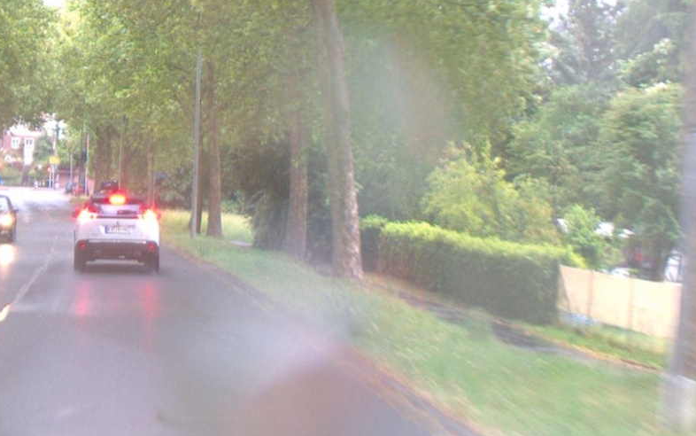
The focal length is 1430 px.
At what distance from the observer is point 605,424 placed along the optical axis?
30.5 ft

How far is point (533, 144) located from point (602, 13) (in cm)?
1200

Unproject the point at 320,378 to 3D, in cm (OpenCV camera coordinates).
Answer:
(-24, 128, 1201)

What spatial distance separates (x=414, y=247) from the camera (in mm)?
50297

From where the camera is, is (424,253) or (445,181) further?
(445,181)

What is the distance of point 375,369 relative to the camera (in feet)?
42.4

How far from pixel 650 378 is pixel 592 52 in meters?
67.4

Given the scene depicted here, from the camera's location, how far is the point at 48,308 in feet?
59.3

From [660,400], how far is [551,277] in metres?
25.5

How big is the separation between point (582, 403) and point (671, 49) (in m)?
56.7

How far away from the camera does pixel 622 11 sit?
69847 millimetres

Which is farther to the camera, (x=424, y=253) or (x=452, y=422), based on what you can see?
(x=424, y=253)

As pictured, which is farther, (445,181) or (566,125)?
(566,125)

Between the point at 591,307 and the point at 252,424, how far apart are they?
24.3m

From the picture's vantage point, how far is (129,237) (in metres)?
28.0

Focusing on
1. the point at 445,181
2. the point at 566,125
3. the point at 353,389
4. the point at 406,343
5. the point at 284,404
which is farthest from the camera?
the point at 566,125

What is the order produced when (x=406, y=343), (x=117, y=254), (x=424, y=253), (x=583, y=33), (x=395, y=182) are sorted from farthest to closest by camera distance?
(x=583, y=33) > (x=395, y=182) > (x=424, y=253) > (x=117, y=254) > (x=406, y=343)

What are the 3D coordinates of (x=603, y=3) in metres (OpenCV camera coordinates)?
(13.19, -10.62, 76.41)

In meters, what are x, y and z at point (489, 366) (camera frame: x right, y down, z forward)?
(1.15, 1.17, 12.09)

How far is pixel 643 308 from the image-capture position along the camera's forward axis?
30.4m

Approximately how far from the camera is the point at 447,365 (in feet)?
39.7

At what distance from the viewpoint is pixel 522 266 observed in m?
37.3

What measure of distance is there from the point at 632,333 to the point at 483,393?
67.9 ft
